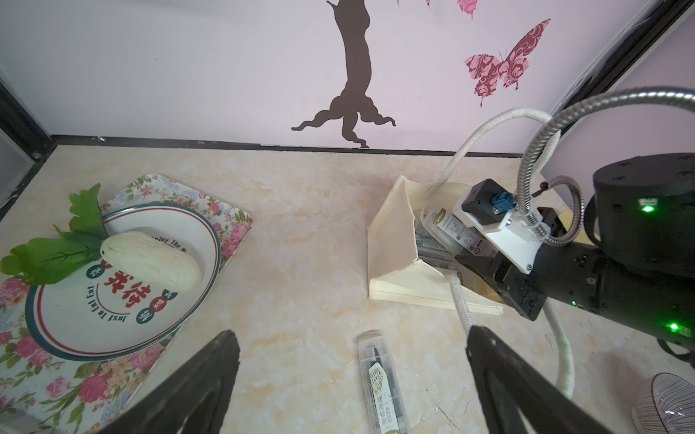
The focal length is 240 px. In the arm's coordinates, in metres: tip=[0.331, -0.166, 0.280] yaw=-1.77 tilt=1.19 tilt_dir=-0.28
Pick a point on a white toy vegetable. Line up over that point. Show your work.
White toy vegetable: at (155, 263)
Spot straight below the gripper: (307, 403)
Error right in the picture ≈ -0.202 m
Error up in the picture ≈ 0.123 m
Picture right, in the arm's axes = (cos(yaw), sin(yaw)) = (cos(-1.77), sin(-1.77)) = (-0.198, -0.980)
Picture up, in the arm's axes = (-sin(yaw), cos(yaw)) = (0.980, -0.198)
Move = error right · picture right + error up · picture up = -0.202 · (-0.198, -0.980) + 0.123 · (0.980, -0.198) = (0.161, 0.174) m
Goal = tip + move = (0.331, -0.166) + (0.161, 0.174) = (0.492, 0.008) m
Length of the move = √(0.161² + 0.174²) = 0.237 m
Lined up already (within 0.02 m)? 0.237 ≥ 0.02, so no
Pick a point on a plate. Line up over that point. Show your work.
Plate: at (95, 317)
Spot straight below the gripper: (307, 403)
Error right in the picture ≈ -0.262 m
Error up in the picture ≈ 0.074 m
Picture right, in the arm's axes = (cos(yaw), sin(yaw)) = (cos(-1.77), sin(-1.77)) = (-0.198, -0.980)
Picture up, in the arm's axes = (-sin(yaw), cos(yaw)) = (0.980, -0.198)
Move = error right · picture right + error up · picture up = -0.262 · (-0.198, -0.980) + 0.074 · (0.980, -0.198) = (0.124, 0.242) m
Goal = tip + move = (0.331, -0.166) + (0.124, 0.242) = (0.455, 0.076) m
Length of the move = √(0.124² + 0.242²) = 0.272 m
Lined up already (within 0.02 m)? 0.272 ≥ 0.02, so no
